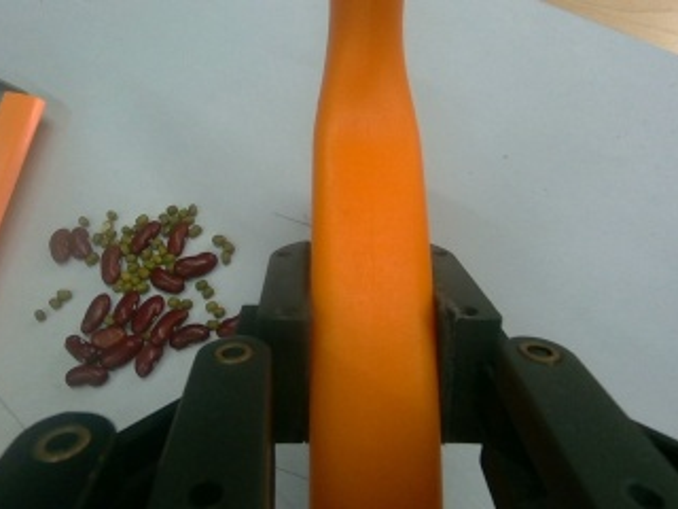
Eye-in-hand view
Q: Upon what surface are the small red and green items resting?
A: A plain, whitish sheet
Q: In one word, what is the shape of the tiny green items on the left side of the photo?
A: Round
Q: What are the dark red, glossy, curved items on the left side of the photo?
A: Kidney beans
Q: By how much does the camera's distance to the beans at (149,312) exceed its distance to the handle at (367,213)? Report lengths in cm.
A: 7.8
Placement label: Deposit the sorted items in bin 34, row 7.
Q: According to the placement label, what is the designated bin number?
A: Bin 34
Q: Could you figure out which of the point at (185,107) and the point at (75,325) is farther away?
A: point at (185,107)
